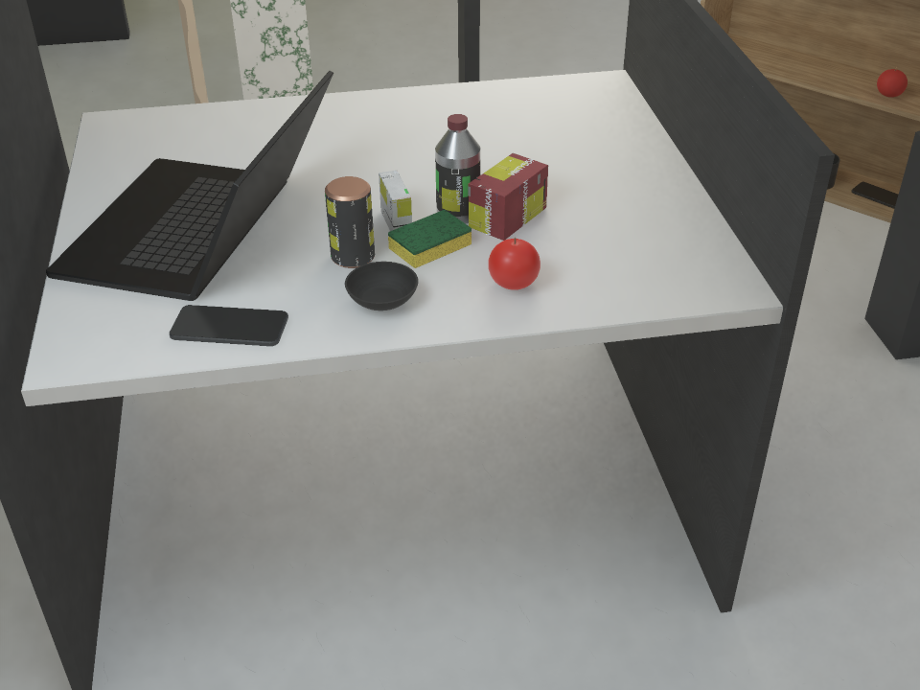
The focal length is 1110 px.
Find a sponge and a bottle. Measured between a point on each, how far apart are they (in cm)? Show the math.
Sponge: at (429, 239), depth ≈ 165.4 cm
Bottle: at (456, 167), depth ≈ 167.8 cm
Gap in the image plane ≈ 11.8 cm
Depth gap = 167.8 - 165.4 = 2.4 cm
Total distance = √(gap in the image plane² + depth gap²) = √(11.8² + 2.4²) = 12.0 cm
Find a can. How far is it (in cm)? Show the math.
Location: (350, 221)
Opposite edges: (346, 176), (352, 267)
Size in pixels = √((352 - 346)² + (267 - 176)²) = 91 px
Real size ≈ 13.3 cm
Depth = focal length × real size / size in pixels = 1110 × 13.3 / 91 = 162.2 cm
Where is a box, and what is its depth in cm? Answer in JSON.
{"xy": [394, 200], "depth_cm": 166.5}
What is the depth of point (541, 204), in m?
1.760
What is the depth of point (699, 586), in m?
2.015
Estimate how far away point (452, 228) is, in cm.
167.6
